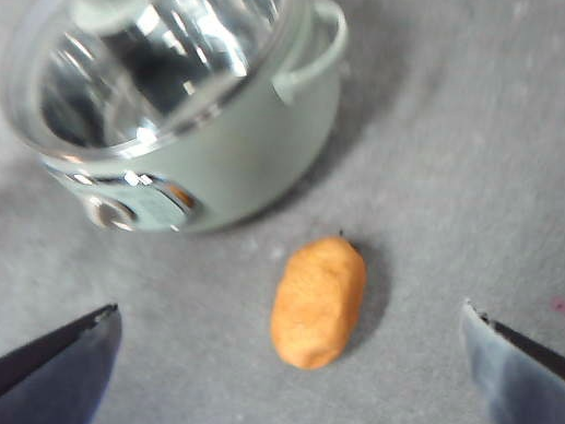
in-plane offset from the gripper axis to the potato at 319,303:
right by 0.5 inches; down by 3.5 inches
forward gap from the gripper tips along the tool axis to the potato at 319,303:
6.3 inches
